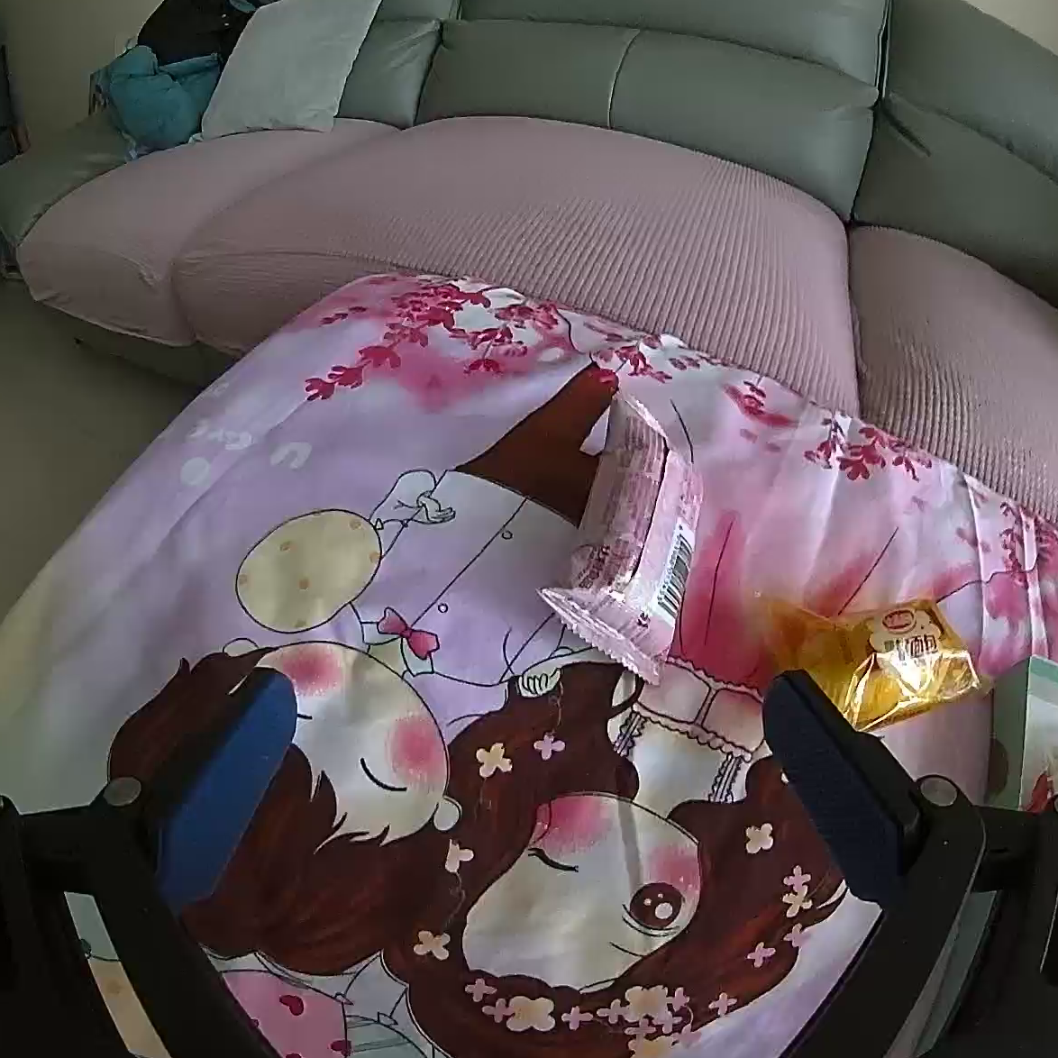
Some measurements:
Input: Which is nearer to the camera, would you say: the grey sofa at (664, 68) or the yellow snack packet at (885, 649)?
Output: yellow snack packet
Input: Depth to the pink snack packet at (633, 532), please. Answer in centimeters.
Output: 20
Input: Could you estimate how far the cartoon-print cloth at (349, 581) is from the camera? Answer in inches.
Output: 9
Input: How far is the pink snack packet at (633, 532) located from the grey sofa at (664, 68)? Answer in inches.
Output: 32
